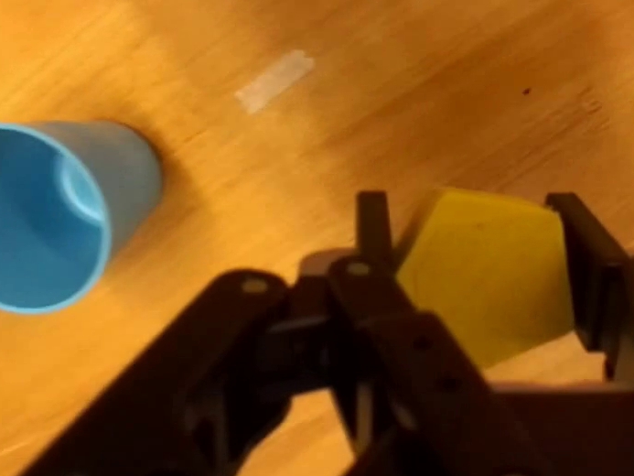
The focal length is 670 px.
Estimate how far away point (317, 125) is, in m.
0.329
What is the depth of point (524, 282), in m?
0.150
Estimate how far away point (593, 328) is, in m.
0.139
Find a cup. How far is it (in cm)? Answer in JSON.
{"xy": [42, 189], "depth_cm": 33.5}
